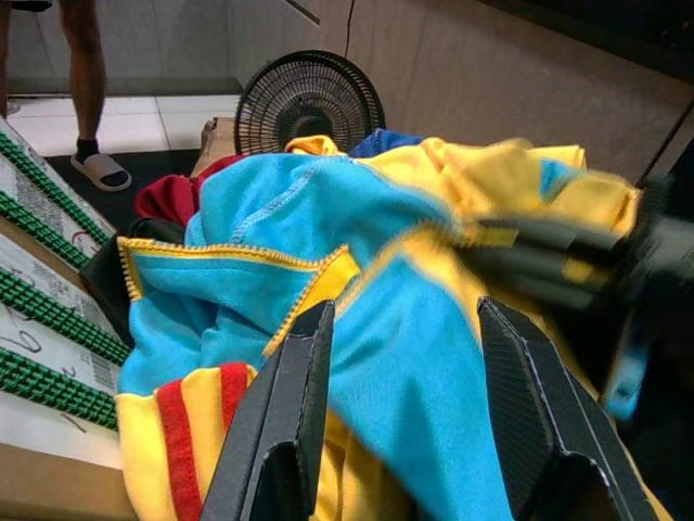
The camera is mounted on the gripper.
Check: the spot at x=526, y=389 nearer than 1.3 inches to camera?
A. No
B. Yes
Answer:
A.
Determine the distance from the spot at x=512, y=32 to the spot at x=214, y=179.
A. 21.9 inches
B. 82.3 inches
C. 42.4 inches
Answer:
A.
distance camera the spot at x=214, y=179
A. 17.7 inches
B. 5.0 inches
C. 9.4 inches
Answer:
C.
